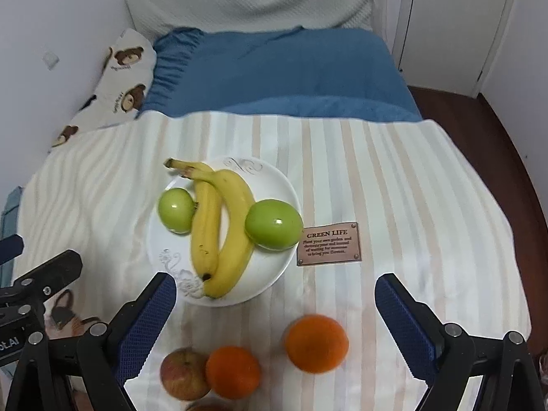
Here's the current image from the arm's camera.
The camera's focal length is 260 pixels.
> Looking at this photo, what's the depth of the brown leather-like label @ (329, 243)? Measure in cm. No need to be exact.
Roughly 28 cm from the viewpoint.
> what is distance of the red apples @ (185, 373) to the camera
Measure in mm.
Its depth is about 216 mm.
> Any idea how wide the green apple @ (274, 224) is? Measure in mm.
Around 61 mm, I'd say.
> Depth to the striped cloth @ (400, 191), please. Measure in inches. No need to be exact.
Maybe 12 in.
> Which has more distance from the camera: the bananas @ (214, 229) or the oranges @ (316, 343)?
Probably the bananas.
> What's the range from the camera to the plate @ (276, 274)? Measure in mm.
Roughly 271 mm from the viewpoint.
